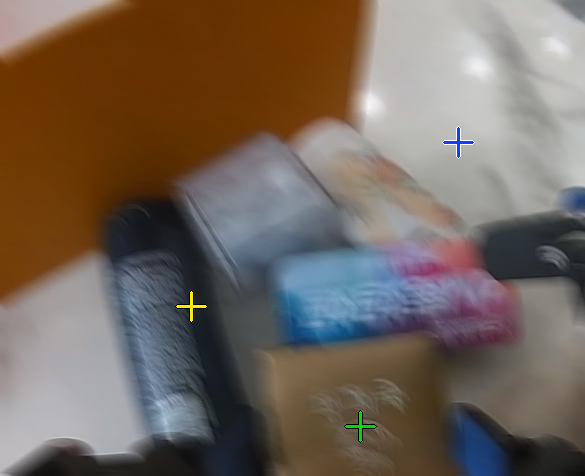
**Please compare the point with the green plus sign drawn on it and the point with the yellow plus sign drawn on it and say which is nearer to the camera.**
The point with the green plus sign drawn on it

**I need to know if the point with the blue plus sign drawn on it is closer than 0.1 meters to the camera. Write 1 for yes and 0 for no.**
0

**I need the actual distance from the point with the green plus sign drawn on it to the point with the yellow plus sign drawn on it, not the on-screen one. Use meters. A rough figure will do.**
~0.07 meters

